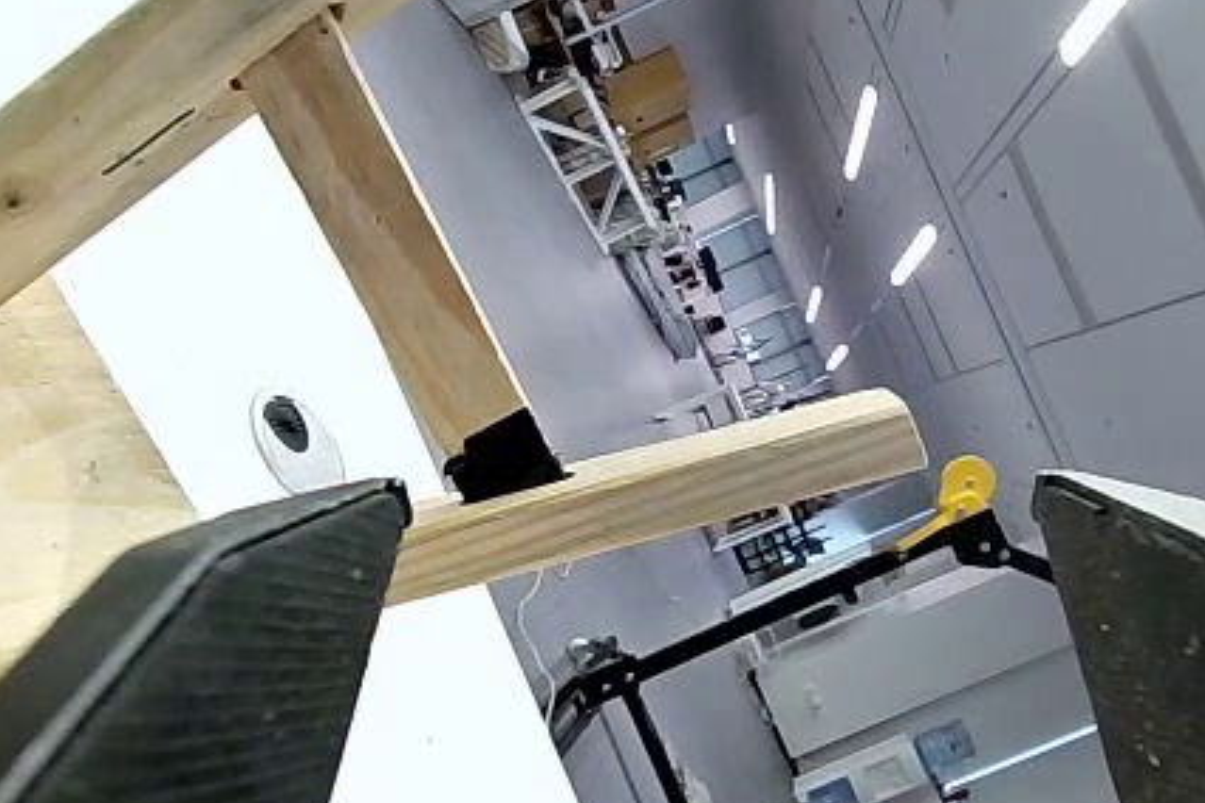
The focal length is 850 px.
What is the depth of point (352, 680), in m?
0.09
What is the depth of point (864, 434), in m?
0.19
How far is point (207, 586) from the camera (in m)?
0.06
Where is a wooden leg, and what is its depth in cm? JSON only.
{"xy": [318, 111], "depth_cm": 19.6}
